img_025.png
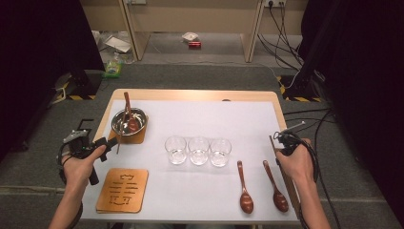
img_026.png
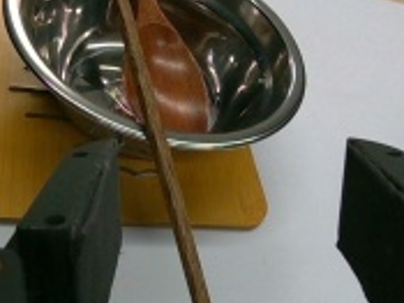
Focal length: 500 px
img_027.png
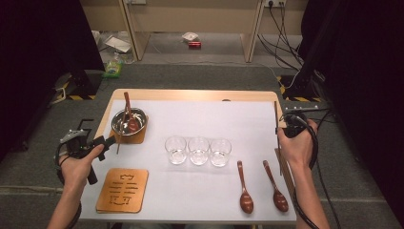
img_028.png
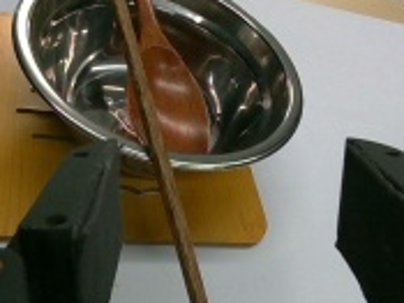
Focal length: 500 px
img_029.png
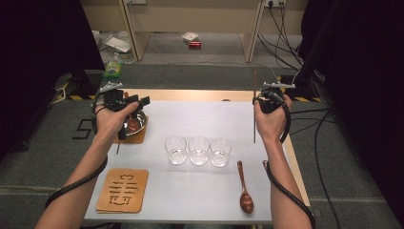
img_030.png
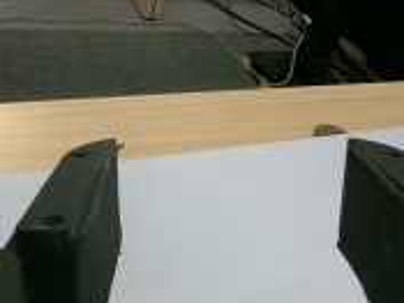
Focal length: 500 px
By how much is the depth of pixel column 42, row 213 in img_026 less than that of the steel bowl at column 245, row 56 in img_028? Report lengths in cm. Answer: 19.5
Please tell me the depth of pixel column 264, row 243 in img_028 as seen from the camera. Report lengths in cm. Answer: 24.2
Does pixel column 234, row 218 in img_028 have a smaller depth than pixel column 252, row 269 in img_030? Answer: Yes.
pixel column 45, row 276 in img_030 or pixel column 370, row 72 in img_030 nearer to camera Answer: pixel column 45, row 276 in img_030
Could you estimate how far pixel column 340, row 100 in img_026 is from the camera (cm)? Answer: 32.1
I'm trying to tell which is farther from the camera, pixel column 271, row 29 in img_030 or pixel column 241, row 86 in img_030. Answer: pixel column 271, row 29 in img_030
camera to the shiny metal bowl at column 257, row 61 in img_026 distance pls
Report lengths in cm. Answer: 25.1
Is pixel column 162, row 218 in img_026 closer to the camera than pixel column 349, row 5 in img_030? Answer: Yes.
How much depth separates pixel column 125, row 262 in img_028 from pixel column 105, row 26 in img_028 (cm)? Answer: 5.1
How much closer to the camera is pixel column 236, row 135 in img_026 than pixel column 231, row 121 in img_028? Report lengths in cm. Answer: 6.8
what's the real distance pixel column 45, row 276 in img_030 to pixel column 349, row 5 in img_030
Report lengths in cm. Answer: 160.8
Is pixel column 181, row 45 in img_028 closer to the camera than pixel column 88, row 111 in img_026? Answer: No.
